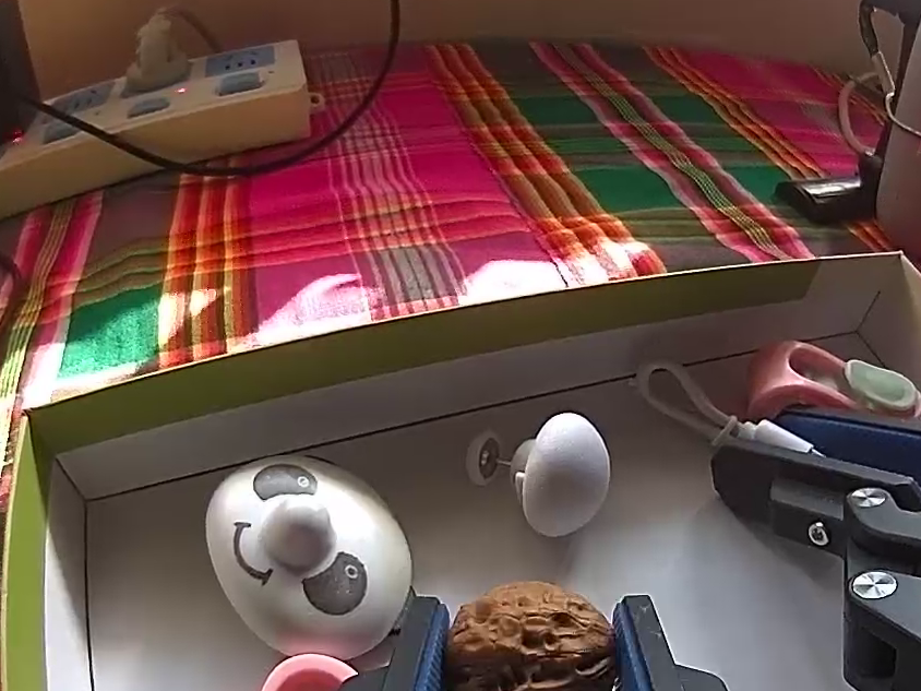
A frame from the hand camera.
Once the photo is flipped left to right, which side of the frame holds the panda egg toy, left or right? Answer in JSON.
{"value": "right"}

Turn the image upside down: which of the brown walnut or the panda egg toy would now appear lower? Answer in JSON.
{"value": "the panda egg toy"}

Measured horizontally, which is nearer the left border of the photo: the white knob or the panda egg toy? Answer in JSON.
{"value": "the panda egg toy"}

